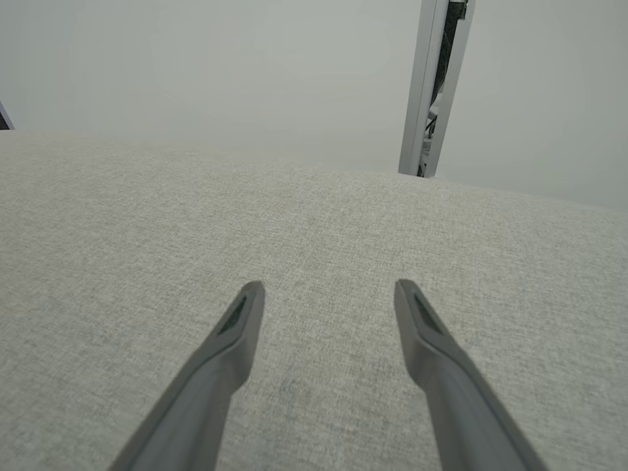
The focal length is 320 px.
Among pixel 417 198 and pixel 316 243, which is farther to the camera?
pixel 417 198

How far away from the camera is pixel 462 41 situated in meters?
0.46

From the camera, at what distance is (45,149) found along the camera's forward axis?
0.35 meters

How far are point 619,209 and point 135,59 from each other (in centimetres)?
88.3

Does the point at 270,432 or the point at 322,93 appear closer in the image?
the point at 270,432

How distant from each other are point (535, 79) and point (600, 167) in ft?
0.56

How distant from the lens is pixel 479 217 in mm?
222

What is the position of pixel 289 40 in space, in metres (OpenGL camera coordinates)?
(-0.038, 0.306, -0.530)

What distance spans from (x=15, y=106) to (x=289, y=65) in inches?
29.58

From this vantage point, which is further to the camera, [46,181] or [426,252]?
[46,181]

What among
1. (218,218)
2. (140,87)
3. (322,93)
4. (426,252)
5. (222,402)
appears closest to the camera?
(222,402)

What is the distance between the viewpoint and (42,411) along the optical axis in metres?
0.11

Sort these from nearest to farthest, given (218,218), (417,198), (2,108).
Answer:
(218,218)
(417,198)
(2,108)

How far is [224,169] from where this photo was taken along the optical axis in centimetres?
29.3

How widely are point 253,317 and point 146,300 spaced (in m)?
0.09

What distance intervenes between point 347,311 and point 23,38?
3.091 ft

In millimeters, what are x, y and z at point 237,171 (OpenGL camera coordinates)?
(-67, 56, -290)

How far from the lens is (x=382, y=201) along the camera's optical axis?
240mm

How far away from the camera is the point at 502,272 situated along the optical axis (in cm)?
16.8

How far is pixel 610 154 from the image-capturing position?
1.506ft

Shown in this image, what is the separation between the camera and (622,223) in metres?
0.23

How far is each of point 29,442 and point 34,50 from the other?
90.4 cm

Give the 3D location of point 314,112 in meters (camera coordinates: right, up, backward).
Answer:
(0.001, 0.213, -0.577)
